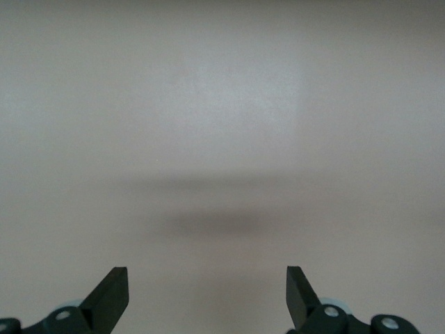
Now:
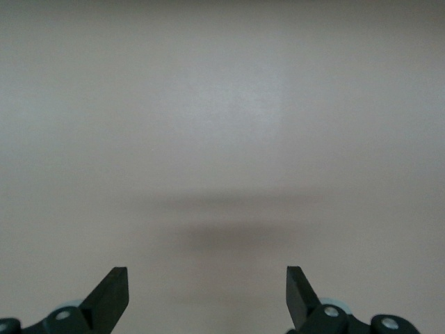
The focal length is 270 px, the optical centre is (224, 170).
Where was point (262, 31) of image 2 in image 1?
[275, 35]
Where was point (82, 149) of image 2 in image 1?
[75, 159]
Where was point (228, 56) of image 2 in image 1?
[237, 61]
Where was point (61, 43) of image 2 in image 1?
[50, 41]
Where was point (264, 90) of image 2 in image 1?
[276, 99]
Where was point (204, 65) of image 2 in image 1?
[211, 70]
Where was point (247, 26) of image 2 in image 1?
[258, 29]
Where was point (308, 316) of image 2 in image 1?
on the gripper
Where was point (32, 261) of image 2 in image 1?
[20, 281]
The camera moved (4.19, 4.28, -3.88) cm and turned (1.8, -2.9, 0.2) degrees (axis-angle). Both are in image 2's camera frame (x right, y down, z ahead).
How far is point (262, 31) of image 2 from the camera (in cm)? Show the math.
Match in image 1: (275, 35)
Lens distortion: small
With the camera's turn undone = (275, 35) rotated by (-1.8, 2.9, -0.2) degrees = (288, 44)
Parallax in x = 288 - 262 = 26 px
Pixels from centre = 288 - 224 = 64 px
Depth = (focal length · move right - pixels from centre · move ahead) / parallax = (270 · 4.19 - 64 · (-3.88)) / 26 = (1131.3 - (-248.32)) / 26 = 1379.62 / 26 = 53.1 cm
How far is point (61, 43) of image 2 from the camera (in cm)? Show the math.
Match in image 1: (50, 41)
Lens distortion: small
With the camera's turn undone = (50, 41) rotated by (-1.8, 2.9, -0.2) degrees = (71, 56)
Parallax in y = 56 - 43 = 13 px
Pixels from centre = 56 - 170 = -114 px
Depth = (focal length · move down - pixels from centre · move ahead) / parallax = (270 · 4.28 - (-114) · (-3.88)) / 13 = (1155.6 - 442.32) / 13 = 713.28 / 13 = 54.9 cm
